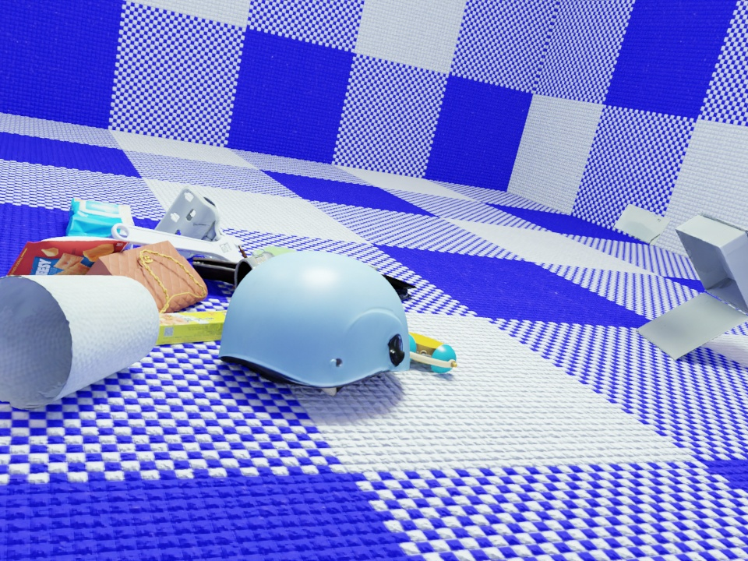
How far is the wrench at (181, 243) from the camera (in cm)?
118.9
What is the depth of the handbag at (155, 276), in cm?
103.7
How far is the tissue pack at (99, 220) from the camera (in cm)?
133.2
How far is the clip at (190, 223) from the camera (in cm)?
131.5
